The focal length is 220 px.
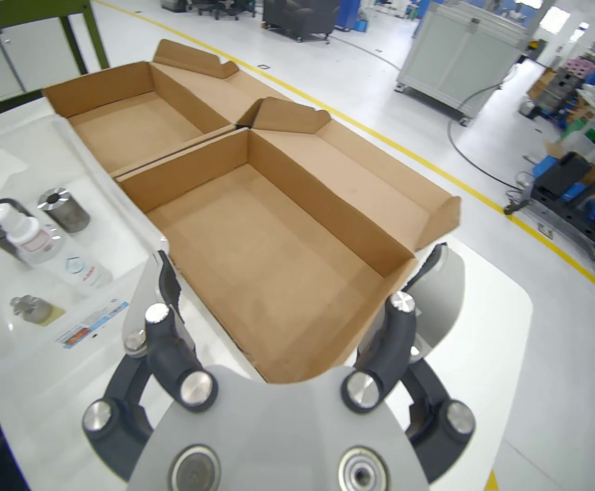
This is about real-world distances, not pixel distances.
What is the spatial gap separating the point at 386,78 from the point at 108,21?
12.174 feet

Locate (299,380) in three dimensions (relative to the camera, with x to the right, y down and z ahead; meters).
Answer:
(0.009, 0.156, 0.240)

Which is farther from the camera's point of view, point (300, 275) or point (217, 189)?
point (217, 189)

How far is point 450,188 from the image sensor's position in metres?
1.524

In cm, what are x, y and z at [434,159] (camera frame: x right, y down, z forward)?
(114.6, -62.6, 172.0)

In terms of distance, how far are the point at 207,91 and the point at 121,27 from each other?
360.6 cm

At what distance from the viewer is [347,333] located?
0.269 meters

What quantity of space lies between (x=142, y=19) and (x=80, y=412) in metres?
4.440

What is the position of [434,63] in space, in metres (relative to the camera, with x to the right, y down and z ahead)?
(1.494, -1.819, 2.148)

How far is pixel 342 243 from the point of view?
0.350m

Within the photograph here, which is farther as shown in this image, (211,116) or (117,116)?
(117,116)

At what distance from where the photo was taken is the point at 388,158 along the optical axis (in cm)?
46.6

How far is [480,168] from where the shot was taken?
5.809 feet

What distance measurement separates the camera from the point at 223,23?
3.072 m

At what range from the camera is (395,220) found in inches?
12.86

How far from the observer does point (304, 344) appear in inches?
10.35

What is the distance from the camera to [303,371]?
0.247 m

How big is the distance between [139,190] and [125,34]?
3.513 metres

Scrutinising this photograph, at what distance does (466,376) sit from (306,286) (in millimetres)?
235

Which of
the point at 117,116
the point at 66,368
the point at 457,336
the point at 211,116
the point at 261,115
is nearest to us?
the point at 66,368

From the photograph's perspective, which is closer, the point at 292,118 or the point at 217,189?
the point at 217,189

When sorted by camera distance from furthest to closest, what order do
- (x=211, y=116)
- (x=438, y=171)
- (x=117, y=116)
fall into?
1. (x=438, y=171)
2. (x=117, y=116)
3. (x=211, y=116)

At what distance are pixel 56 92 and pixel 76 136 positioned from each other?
0.256 metres
